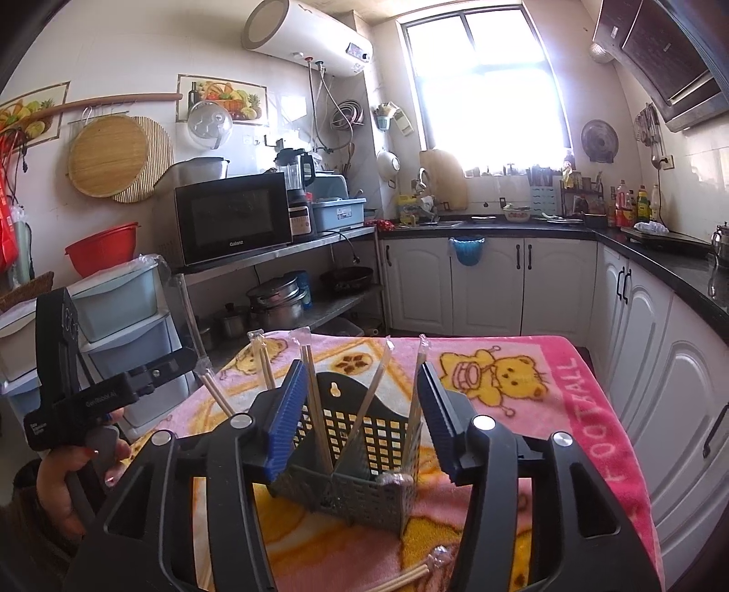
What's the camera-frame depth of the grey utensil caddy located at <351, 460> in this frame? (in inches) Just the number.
9.5

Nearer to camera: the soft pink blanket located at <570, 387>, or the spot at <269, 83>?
soft pink blanket located at <570, 387>

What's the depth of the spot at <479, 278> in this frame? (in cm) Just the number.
141.8

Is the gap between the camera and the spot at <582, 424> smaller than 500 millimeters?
yep

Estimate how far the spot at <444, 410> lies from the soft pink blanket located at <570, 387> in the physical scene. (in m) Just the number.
0.457

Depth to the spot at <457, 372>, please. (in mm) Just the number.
498

